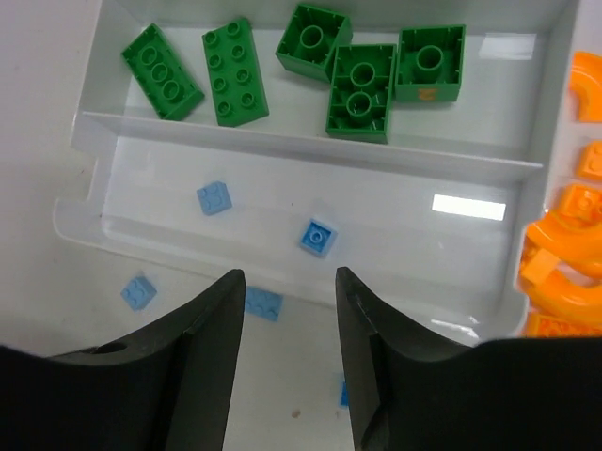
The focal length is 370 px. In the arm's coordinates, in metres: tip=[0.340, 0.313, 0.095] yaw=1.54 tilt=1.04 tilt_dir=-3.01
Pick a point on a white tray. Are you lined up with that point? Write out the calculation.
White tray: at (444, 267)
Where the gripper would land if it went straight down: (325, 278)
Offset right in the picture ≈ 0.064 m
Offset up in the picture ≈ 0.005 m
Picture right, in the arm's axes = (cos(yaw), sin(yaw)) = (cos(1.54), sin(1.54)) = (0.031, 1.000)
Picture up, in the arm's axes = (-sin(yaw), cos(yaw)) = (-1.000, 0.031)
Move = offset right × picture right + offset up × picture up = 0.064 × (0.031, 1.000) + 0.005 × (-1.000, 0.031) = (-0.003, 0.064) m
Goal = tip + move = (0.340, 0.313) + (-0.003, 0.064) = (0.337, 0.377) m
Distance to move = √((-0.003)² + 0.064²) = 0.064 m
Lined up (within 0.02 m)? 0.064 ≥ 0.02, so no
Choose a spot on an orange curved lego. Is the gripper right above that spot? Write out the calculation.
Orange curved lego: at (586, 70)
Where the gripper would land if it went straight down: (325, 278)
Offset right in the picture ≈ 0.134 m
Offset up in the picture ≈ 0.098 m
Picture right, in the arm's axes = (cos(yaw), sin(yaw)) = (cos(1.54), sin(1.54)) = (0.031, 1.000)
Picture up, in the arm's axes = (-sin(yaw), cos(yaw)) = (-1.000, 0.031)
Move = offset right × picture right + offset up × picture up = 0.134 × (0.031, 1.000) + 0.098 × (-1.000, 0.031) = (-0.094, 0.137) m
Goal = tip + move = (0.340, 0.313) + (-0.094, 0.137) = (0.246, 0.450) m
Distance to move = √((-0.094)² + 0.137²) = 0.166 m
Lined up (within 0.02 m)? 0.166 ≥ 0.02, so no
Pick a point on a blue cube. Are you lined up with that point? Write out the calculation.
Blue cube: at (318, 237)
Where the gripper would land if it went straight down: (325, 278)
Offset right in the picture ≈ -0.002 m
Offset up in the picture ≈ 0.022 m
Picture right, in the arm's axes = (cos(yaw), sin(yaw)) = (cos(1.54), sin(1.54)) = (0.031, 1.000)
Picture up, in the arm's axes = (-sin(yaw), cos(yaw)) = (-1.000, 0.031)
Move = offset right × picture right + offset up × picture up = -0.002 × (0.031, 1.000) + 0.022 × (-1.000, 0.031) = (-0.022, -0.001) m
Goal = tip + move = (0.340, 0.313) + (-0.022, -0.001) = (0.318, 0.312) m
Distance to move = √((-0.022)² + (-0.001)²) = 0.022 m
Lined up (within 0.02 m)? 0.022 ≥ 0.02, so no
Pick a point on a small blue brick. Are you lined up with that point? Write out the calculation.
Small blue brick: at (213, 197)
Where the gripper would land if it went straight down: (325, 278)
Offset right in the picture ≈ -0.065 m
Offset up in the picture ≈ 0.048 m
Picture right, in the arm's axes = (cos(yaw), sin(yaw)) = (cos(1.54), sin(1.54)) = (0.031, 1.000)
Picture up, in the arm's axes = (-sin(yaw), cos(yaw)) = (-1.000, 0.031)
Move = offset right × picture right + offset up × picture up = -0.065 × (0.031, 1.000) + 0.048 × (-1.000, 0.031) = (-0.050, -0.064) m
Goal = tip + move = (0.340, 0.313) + (-0.050, -0.064) = (0.290, 0.249) m
Distance to move = √((-0.050)² + (-0.064)²) = 0.081 m
Lined up (within 0.02 m)? 0.081 ≥ 0.02, so no
